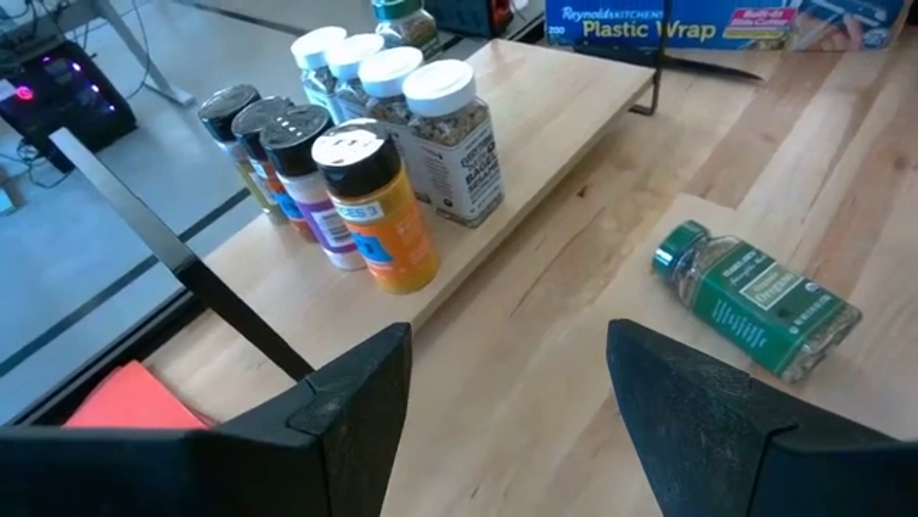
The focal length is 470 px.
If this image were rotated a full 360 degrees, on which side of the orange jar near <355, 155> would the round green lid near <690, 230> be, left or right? Right.
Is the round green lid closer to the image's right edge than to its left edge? Yes.
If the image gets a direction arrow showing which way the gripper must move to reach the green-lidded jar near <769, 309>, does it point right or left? Right.
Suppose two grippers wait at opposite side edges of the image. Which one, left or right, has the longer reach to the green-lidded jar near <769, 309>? Left.
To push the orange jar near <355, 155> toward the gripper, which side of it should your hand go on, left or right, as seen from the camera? Left.
